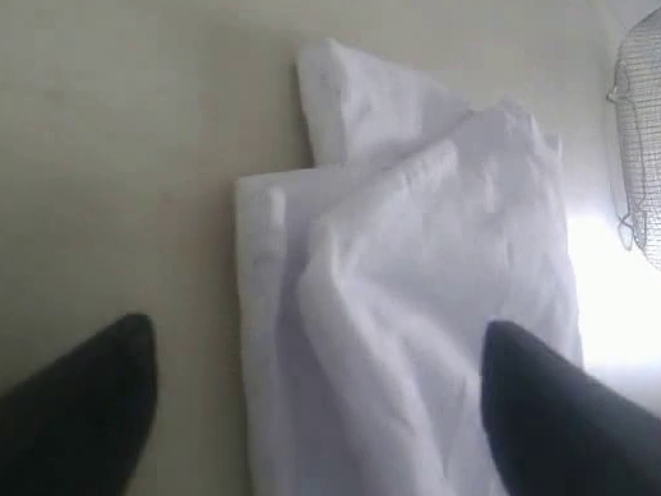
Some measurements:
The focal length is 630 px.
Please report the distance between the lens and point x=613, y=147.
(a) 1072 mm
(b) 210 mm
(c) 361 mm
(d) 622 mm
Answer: d
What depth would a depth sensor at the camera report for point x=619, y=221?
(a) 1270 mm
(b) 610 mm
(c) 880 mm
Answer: b
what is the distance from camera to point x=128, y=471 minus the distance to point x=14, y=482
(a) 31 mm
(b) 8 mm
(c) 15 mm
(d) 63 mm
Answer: a
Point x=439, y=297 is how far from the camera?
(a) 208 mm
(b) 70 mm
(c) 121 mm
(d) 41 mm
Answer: a
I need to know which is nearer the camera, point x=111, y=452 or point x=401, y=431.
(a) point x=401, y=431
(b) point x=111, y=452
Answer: b
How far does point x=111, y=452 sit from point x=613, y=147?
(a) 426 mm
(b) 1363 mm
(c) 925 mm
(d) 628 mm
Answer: d
